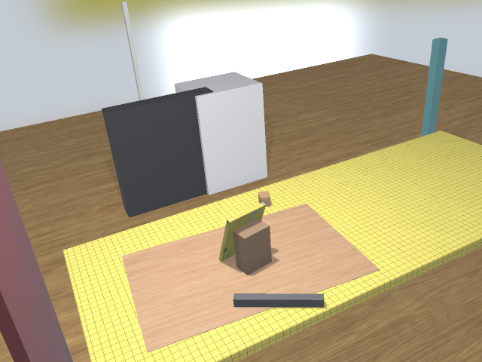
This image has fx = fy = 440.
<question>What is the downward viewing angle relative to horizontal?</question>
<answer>roughly 27 degrees</answer>
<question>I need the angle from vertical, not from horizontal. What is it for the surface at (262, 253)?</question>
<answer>roughly 0 degrees</answer>
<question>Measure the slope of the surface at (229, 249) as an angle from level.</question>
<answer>roughly 69 degrees</answer>
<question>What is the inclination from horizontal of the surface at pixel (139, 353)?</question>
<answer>roughly 0 degrees</answer>
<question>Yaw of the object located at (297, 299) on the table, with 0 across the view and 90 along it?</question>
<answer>roughly 5 degrees</answer>
